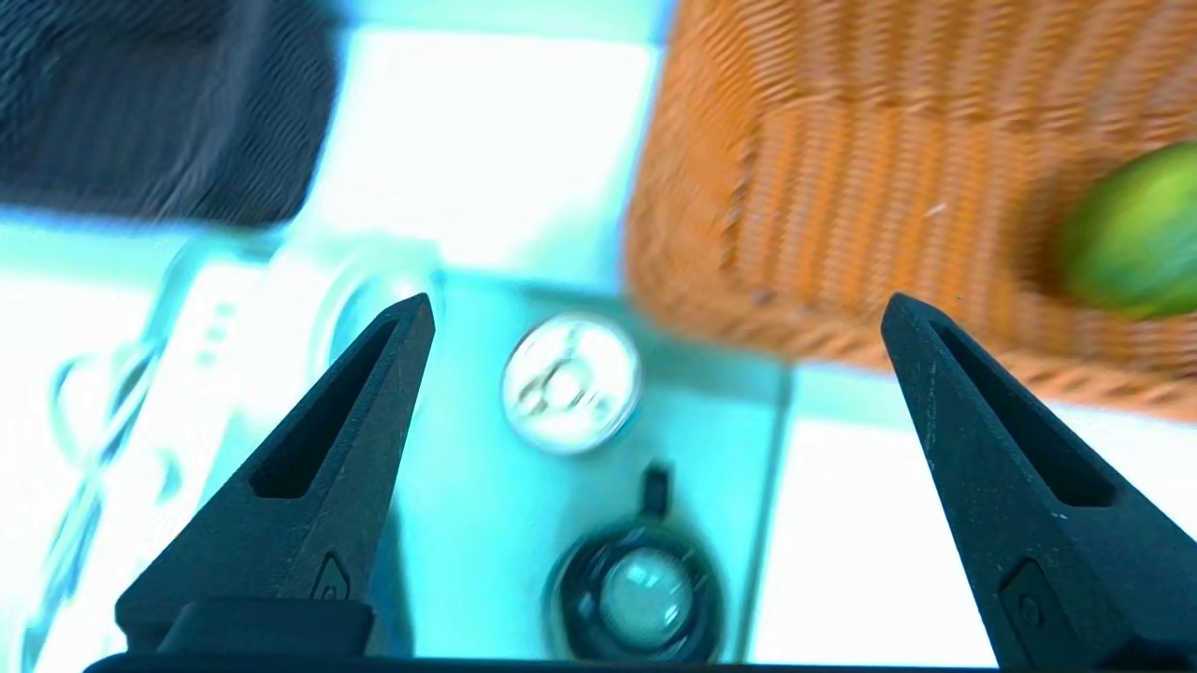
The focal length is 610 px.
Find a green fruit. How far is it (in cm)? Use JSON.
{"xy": [1128, 236], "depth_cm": 24.2}
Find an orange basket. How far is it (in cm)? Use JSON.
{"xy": [886, 134], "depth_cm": 32.9}
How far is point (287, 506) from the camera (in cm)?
7.6
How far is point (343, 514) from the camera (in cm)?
8.4
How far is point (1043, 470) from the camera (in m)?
0.09
